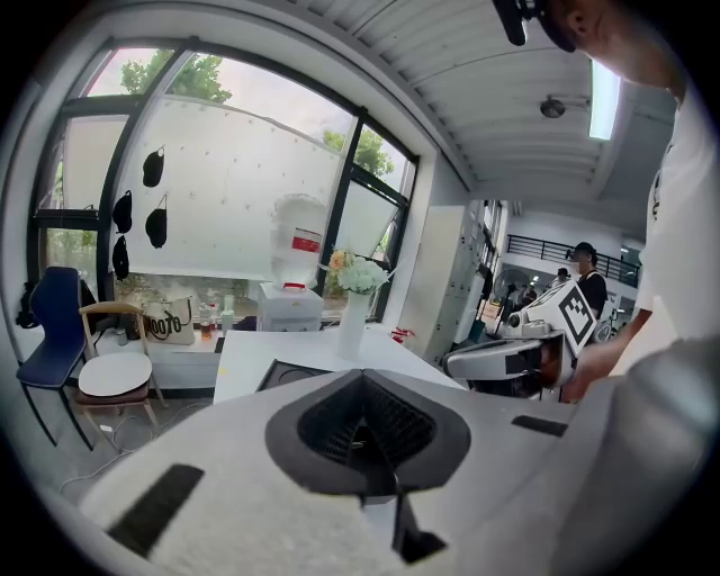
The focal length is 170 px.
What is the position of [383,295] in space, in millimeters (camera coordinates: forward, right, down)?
(2118, 288, 111)

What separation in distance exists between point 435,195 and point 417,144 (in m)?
0.663

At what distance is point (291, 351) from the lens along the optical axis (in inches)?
20.81

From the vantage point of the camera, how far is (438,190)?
71.76 inches

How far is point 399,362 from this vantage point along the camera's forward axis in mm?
620

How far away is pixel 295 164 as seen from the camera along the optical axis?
1.153 meters

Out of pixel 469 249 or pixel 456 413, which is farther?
pixel 469 249

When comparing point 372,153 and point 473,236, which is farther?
point 473,236

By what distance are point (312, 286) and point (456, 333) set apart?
2.051m

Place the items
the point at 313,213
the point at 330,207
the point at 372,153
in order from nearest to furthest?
the point at 313,213 < the point at 330,207 < the point at 372,153

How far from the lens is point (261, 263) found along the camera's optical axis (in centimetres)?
120.1

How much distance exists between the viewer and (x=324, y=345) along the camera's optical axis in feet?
2.032

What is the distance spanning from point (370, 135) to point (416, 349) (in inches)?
92.95

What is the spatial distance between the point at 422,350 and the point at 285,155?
7.184 feet

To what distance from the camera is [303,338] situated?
0.635 metres

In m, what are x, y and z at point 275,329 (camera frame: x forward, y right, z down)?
(0.759, -0.411, 0.206)

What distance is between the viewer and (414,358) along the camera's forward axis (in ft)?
2.214
